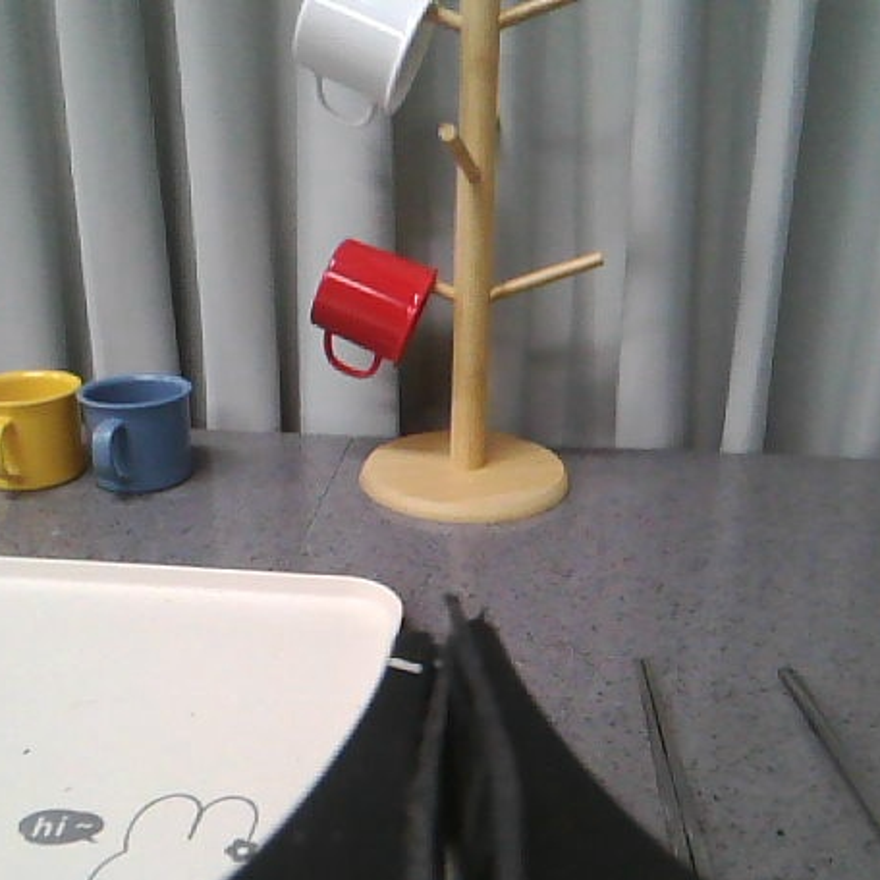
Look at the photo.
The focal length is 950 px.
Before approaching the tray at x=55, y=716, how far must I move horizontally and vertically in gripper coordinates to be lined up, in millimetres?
It's 170 mm to the left and 190 mm down in the gripper's frame.
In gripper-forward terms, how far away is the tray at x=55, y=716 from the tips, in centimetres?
That'd be 25.2 cm.
